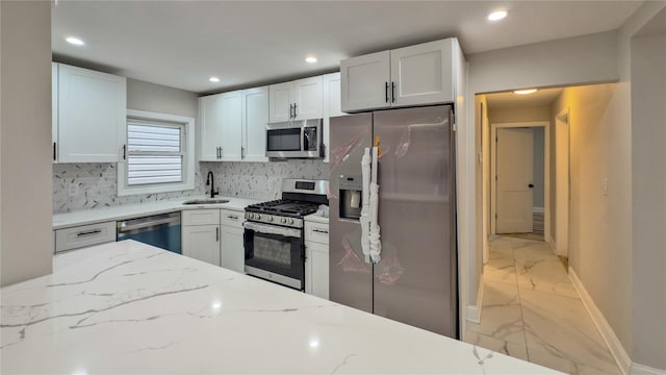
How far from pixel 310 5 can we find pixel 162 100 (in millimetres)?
2727

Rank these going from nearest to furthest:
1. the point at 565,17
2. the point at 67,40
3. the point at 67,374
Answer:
the point at 67,374 → the point at 565,17 → the point at 67,40

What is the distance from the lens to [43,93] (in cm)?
111

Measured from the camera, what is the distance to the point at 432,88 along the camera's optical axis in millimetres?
2258

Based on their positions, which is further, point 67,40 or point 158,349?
point 67,40

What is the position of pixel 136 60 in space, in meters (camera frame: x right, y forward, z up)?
(-1.86, 2.91, 1.20)

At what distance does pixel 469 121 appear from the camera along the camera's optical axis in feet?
9.06

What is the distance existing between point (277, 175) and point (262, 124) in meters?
0.69

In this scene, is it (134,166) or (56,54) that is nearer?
(56,54)

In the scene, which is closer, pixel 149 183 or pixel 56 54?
pixel 56 54

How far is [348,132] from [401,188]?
63 centimetres

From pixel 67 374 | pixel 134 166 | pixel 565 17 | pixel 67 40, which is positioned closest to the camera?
pixel 67 374

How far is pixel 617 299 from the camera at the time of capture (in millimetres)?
2281

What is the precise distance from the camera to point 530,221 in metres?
6.20

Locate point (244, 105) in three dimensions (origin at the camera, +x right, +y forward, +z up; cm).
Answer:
(-108, 373, 99)

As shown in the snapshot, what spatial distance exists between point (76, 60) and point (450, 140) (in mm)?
3450

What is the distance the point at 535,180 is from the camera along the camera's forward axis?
753 centimetres

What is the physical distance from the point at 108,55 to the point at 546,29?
360 cm

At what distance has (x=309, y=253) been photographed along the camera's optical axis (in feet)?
9.59

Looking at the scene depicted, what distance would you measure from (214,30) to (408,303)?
8.20 ft

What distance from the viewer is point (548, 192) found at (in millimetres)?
5117

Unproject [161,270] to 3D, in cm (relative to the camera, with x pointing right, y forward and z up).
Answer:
(-68, 122, -33)

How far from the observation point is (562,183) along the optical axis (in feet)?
14.6
